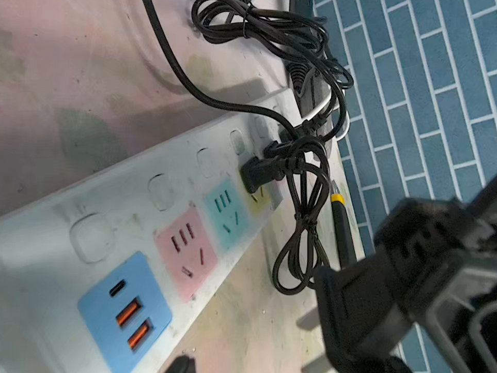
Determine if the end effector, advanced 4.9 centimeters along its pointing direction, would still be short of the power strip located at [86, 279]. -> Nope.
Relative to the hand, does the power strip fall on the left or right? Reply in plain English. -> Hmm, left.
